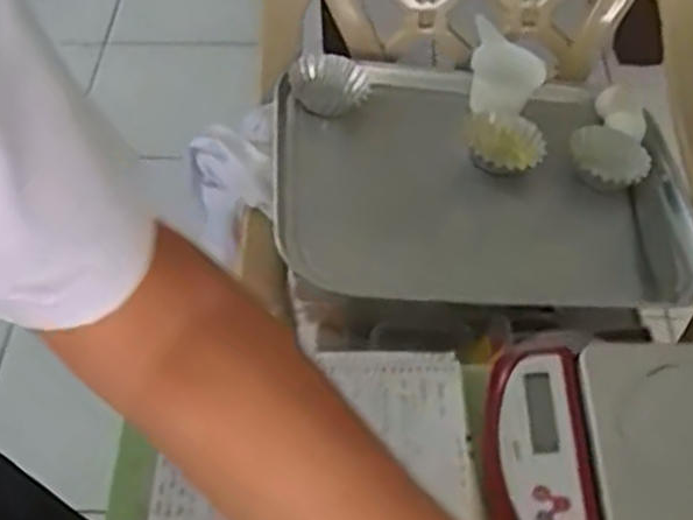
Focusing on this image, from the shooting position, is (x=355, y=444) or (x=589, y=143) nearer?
(x=355, y=444)

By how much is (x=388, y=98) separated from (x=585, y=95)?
23.7 cm

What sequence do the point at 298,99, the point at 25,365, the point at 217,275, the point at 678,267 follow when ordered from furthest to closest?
1. the point at 298,99
2. the point at 678,267
3. the point at 25,365
4. the point at 217,275

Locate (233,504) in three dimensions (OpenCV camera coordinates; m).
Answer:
(-0.043, 0.093, 0.342)

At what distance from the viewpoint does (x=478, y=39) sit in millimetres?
1108

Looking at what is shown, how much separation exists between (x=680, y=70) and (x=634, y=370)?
61.6 centimetres

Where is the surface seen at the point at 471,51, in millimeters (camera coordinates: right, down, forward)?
(154, -256, 1112)

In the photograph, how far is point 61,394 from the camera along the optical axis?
831mm

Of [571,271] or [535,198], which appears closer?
[571,271]

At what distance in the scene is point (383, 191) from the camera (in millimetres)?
1009

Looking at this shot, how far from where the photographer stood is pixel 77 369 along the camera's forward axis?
346mm

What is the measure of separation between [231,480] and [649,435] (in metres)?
0.423

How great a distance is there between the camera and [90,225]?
307 millimetres

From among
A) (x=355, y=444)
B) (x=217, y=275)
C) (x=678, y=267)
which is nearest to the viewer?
(x=355, y=444)

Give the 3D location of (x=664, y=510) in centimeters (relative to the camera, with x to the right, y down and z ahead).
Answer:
(23.4, 18.4, 66.4)

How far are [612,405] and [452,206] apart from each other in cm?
35.8

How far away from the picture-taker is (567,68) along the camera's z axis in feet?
3.983

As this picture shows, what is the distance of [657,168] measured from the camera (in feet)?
3.444

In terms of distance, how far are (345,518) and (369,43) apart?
89.8 cm

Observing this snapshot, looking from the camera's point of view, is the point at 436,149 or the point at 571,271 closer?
the point at 571,271

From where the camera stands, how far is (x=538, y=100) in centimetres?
108.9

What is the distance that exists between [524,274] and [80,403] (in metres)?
0.449

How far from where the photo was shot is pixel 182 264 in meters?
0.366
